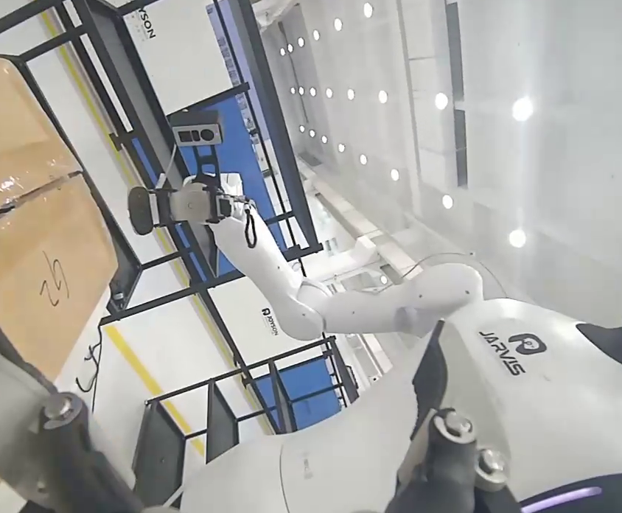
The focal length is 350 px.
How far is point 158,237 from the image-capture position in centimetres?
314.4

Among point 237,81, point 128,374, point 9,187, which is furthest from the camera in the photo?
point 237,81

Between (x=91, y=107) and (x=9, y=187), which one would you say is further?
(x=91, y=107)

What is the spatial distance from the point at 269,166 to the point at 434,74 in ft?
11.277

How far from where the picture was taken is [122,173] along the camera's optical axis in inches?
111.24

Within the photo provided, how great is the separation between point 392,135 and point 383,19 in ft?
5.252

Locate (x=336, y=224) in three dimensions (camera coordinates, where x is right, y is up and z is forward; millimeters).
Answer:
(462, 585, 6859)

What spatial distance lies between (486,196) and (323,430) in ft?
19.426

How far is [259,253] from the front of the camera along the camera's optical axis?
614 mm

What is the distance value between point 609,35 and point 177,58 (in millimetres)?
4165

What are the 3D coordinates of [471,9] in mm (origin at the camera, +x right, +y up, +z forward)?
(1917, 2954, 4759)

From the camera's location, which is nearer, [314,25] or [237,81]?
[237,81]

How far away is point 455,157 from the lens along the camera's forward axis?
5763mm

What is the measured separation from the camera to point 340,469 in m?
0.420

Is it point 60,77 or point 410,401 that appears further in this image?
point 60,77

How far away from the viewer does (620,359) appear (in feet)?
1.276

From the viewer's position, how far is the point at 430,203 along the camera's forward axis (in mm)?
6349

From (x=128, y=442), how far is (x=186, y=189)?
155.1 centimetres

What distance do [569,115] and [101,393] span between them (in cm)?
540.6

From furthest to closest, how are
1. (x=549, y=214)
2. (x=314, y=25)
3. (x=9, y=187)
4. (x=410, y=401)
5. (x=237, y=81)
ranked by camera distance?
(x=314, y=25) → (x=549, y=214) → (x=237, y=81) → (x=410, y=401) → (x=9, y=187)

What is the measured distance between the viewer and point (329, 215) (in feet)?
22.685

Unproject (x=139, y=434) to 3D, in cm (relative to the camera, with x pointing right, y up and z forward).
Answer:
(-85.0, -88.1, 156.5)

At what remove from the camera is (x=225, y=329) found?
11.538ft
